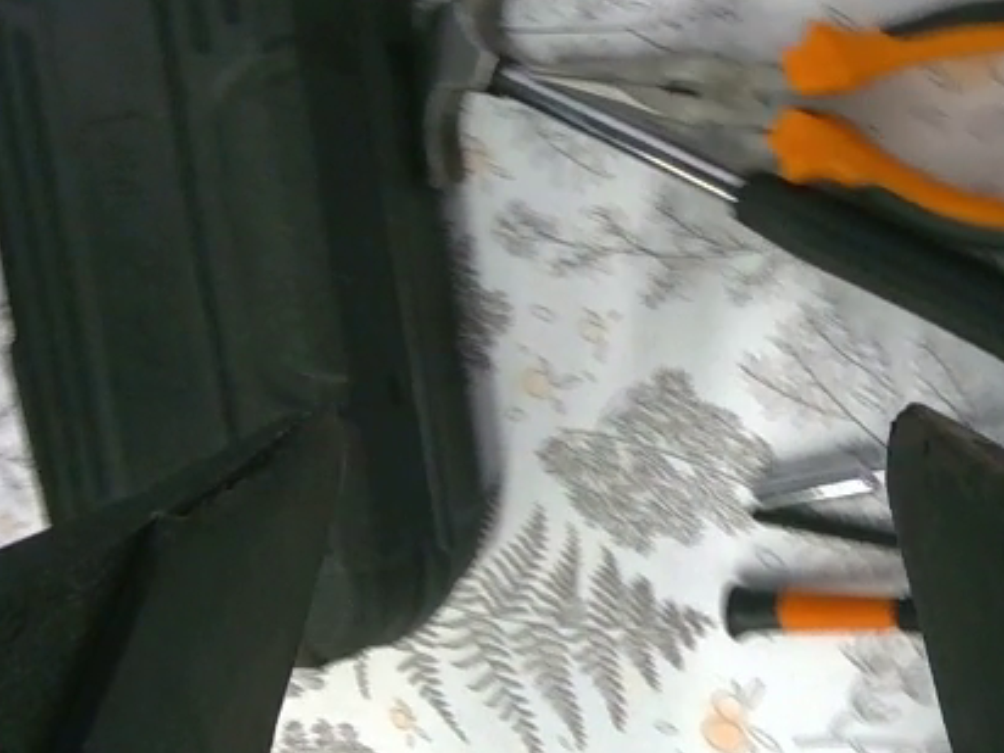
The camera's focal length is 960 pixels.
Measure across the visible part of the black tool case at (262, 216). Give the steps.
True size ≈ 13.7 cm
Endpoints: (1, 255), (433, 191)
Apparent size = √((433 − 1)² + (255 − 191)²) = 437 px
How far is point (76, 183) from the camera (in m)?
0.276
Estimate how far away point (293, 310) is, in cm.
24.8
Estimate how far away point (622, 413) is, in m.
0.288
